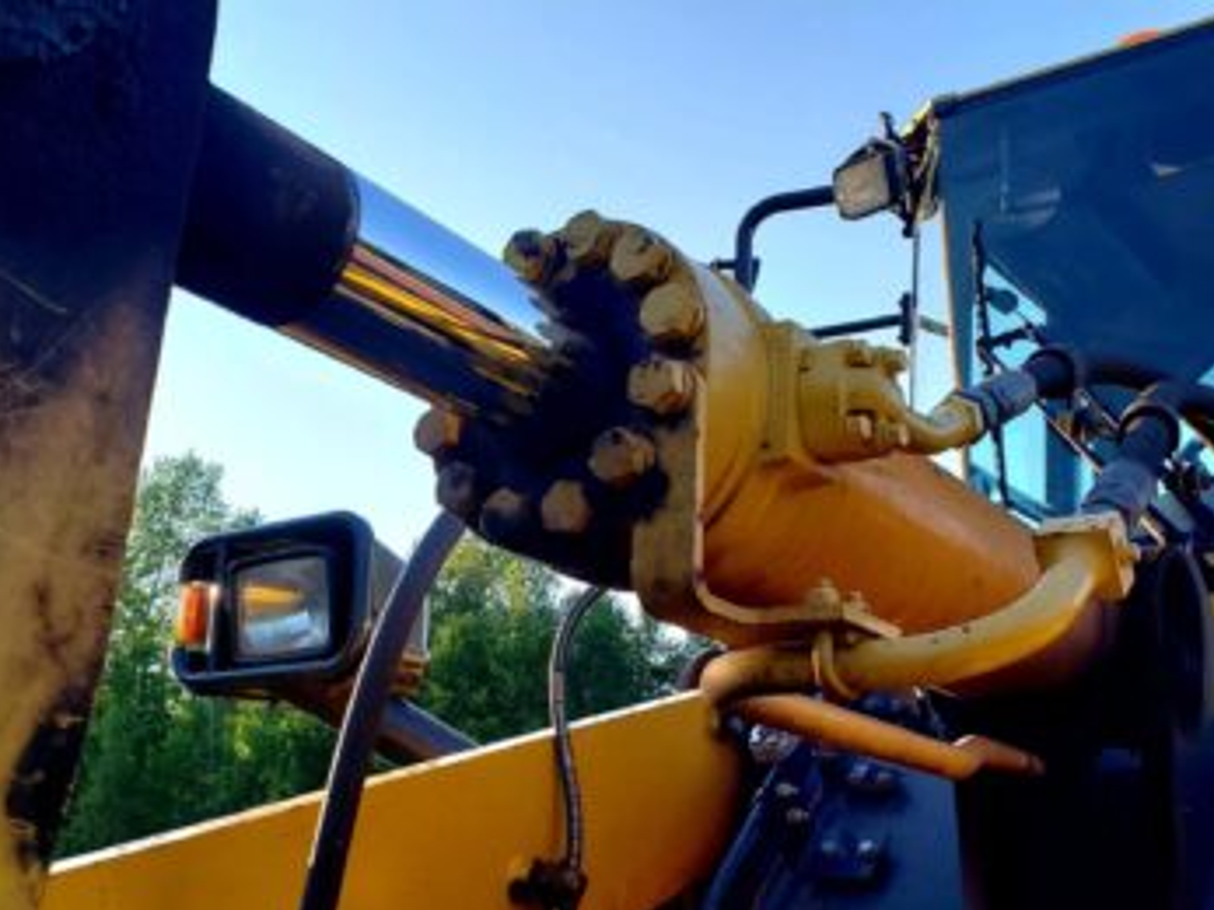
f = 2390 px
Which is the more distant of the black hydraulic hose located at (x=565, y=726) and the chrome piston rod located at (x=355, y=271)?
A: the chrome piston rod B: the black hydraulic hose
B: the black hydraulic hose
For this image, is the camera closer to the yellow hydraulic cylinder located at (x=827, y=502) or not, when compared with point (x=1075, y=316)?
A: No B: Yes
B: Yes
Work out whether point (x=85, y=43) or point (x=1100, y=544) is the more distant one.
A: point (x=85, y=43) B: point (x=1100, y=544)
B: point (x=1100, y=544)
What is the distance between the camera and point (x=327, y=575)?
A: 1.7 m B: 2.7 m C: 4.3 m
B: 2.7 m
